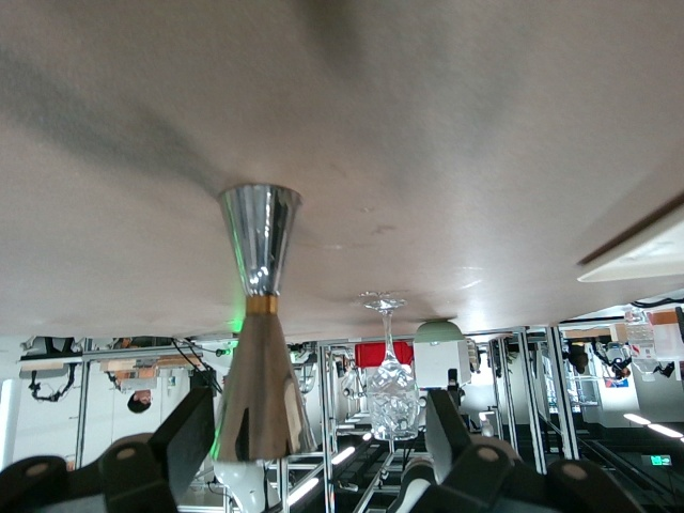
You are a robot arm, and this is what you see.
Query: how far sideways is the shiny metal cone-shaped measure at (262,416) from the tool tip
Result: Left: 2.2 centimetres.
